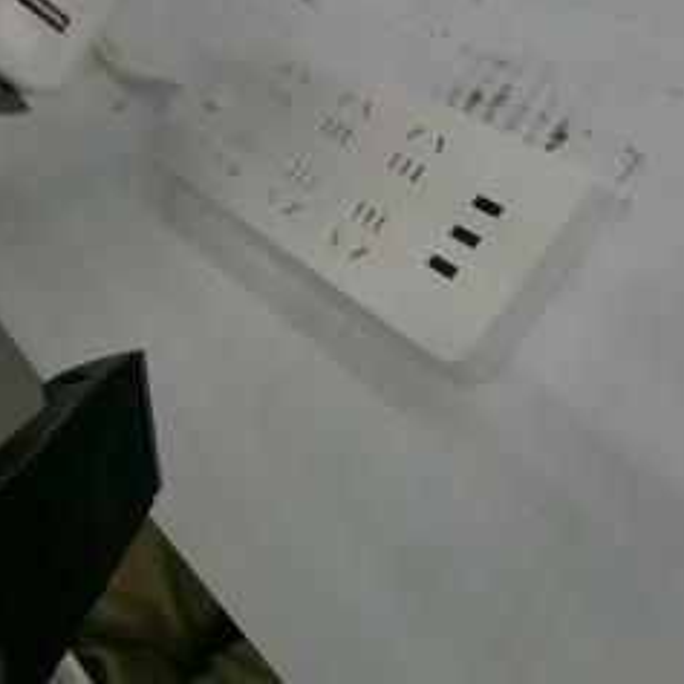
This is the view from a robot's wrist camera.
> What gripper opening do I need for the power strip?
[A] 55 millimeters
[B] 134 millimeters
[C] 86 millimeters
C
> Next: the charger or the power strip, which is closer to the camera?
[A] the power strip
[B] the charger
B
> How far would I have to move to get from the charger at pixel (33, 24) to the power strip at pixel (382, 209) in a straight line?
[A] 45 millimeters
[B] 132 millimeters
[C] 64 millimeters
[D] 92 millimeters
B
